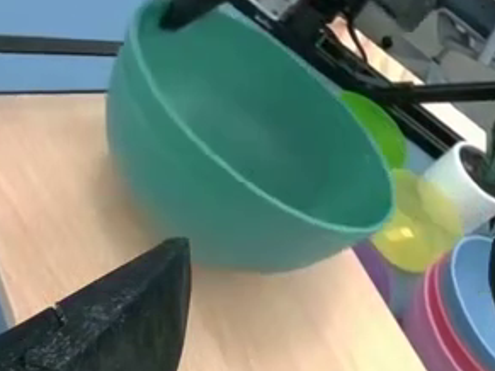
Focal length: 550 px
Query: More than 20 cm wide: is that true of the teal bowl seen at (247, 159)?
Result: no
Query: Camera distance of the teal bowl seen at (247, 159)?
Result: 0.314 m
